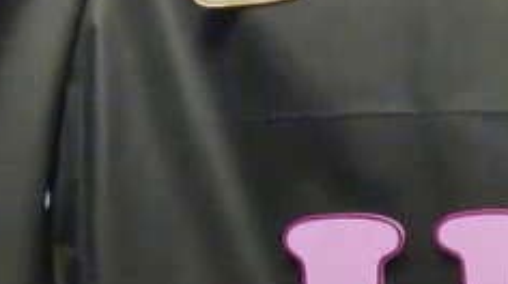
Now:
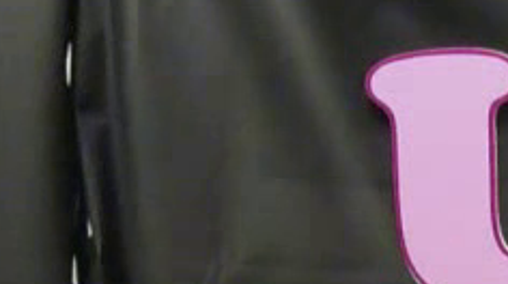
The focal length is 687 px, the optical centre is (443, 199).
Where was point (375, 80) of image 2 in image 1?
[291, 237]
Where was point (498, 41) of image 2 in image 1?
[386, 209]
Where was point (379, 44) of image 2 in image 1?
[295, 207]
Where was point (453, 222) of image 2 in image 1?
out of view
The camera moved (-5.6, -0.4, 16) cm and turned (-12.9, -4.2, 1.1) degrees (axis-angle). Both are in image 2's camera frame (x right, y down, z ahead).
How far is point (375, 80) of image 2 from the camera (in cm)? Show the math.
Match in image 1: (291, 237)
Lens distortion: too large to triangulate
Depth by eye ≈ 59.9 cm
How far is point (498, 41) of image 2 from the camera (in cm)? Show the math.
Match in image 1: (386, 209)
Lens distortion: too large to triangulate
Depth by eye ≈ 57.5 cm
